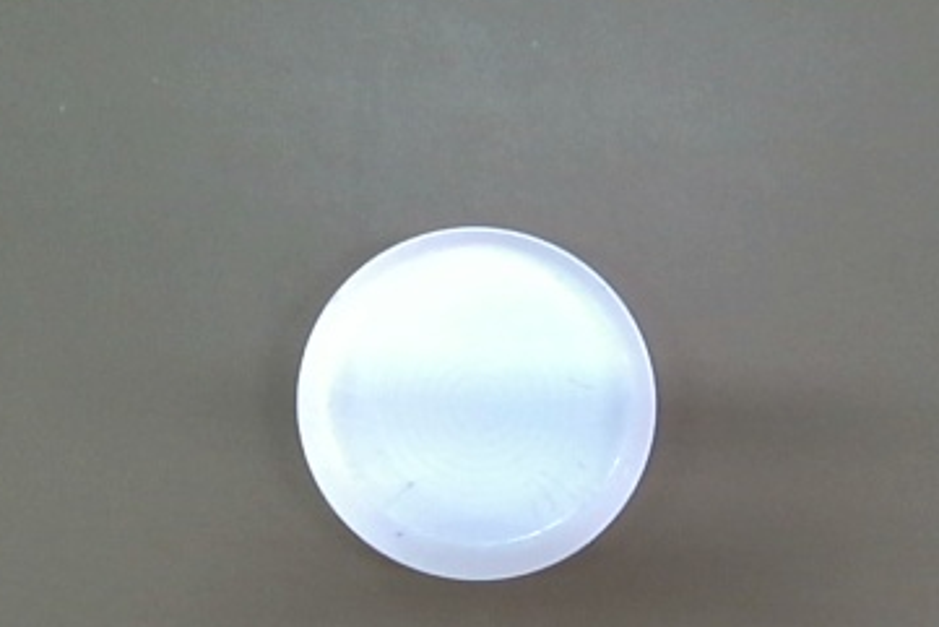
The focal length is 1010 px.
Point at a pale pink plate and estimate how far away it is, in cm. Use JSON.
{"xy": [477, 399], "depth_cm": 52.8}
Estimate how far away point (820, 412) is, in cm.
53.9
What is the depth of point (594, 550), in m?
0.551
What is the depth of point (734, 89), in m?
0.508
